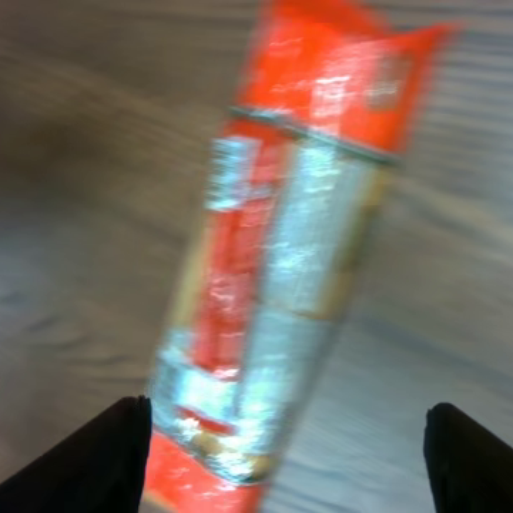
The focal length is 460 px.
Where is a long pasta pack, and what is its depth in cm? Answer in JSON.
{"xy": [307, 147], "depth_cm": 20.4}
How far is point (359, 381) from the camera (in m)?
0.25
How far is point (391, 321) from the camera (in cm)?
23.8
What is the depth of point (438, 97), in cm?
21.8
